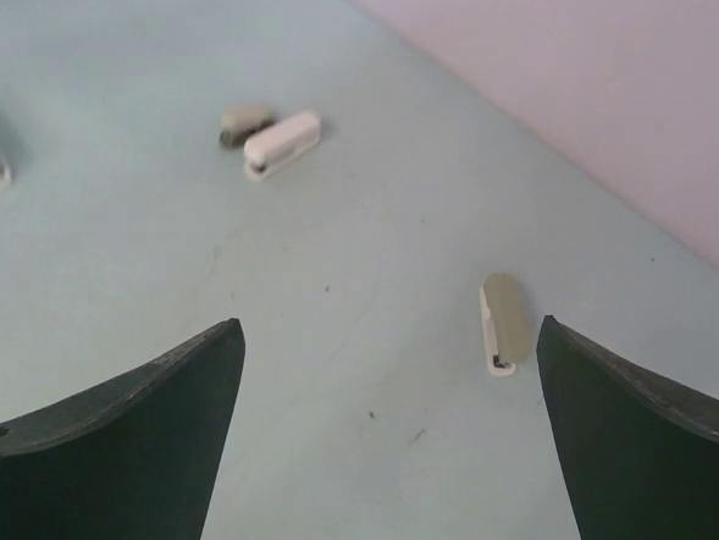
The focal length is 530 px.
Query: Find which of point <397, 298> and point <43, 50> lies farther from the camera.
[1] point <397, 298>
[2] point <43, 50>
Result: 2
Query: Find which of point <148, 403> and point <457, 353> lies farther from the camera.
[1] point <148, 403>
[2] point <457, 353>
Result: 2
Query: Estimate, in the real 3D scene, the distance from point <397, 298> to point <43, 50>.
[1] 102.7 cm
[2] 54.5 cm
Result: 2
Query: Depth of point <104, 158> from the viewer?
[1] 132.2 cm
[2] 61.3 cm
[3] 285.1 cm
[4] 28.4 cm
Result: 2
